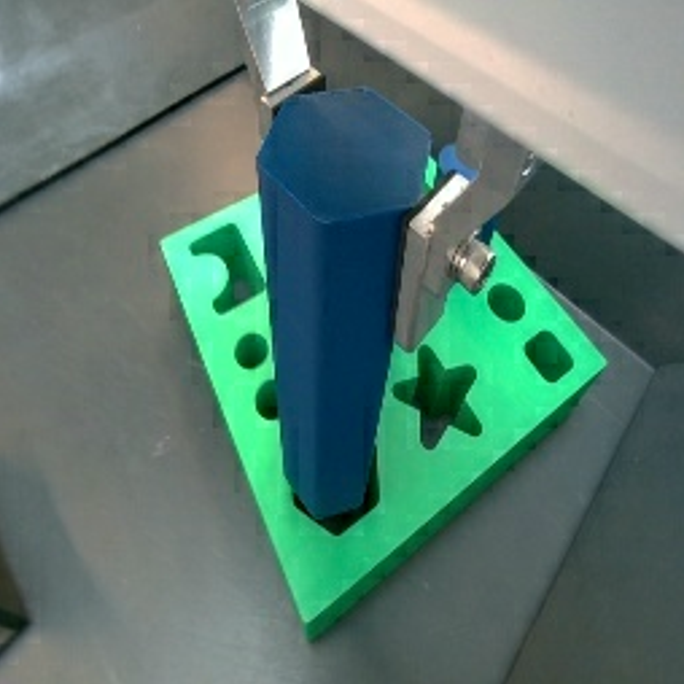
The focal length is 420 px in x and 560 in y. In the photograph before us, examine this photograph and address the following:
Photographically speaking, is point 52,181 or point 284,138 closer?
point 284,138

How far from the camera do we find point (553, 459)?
0.302 meters

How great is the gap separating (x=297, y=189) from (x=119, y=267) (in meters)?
0.314

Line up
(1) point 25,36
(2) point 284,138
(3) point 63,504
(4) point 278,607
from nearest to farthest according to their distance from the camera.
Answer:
1. (2) point 284,138
2. (4) point 278,607
3. (3) point 63,504
4. (1) point 25,36

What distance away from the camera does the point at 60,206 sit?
0.398m

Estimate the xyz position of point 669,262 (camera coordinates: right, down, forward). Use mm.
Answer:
(242, -44, 313)

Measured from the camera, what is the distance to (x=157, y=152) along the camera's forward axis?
0.440 meters

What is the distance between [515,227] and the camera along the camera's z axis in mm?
385

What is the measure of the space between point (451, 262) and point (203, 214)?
339 mm

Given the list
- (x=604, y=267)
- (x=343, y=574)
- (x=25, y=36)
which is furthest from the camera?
(x=25, y=36)

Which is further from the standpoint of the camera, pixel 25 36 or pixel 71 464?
pixel 25 36

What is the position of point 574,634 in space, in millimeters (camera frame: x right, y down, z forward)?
(128, 121, 232)

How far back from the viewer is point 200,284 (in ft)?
0.973

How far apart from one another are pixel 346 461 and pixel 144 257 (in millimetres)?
274

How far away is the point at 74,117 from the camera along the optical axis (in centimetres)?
41.8

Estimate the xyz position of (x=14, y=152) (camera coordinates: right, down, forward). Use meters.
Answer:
(-0.313, -0.136, 0.392)

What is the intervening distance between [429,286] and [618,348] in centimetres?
30.7

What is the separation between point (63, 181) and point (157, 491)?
28.3cm

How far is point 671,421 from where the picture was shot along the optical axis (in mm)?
293

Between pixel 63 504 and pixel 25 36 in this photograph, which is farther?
pixel 25 36

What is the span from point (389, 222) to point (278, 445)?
156 mm

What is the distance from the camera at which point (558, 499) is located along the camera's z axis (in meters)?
0.289

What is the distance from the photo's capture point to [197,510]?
0.906 feet
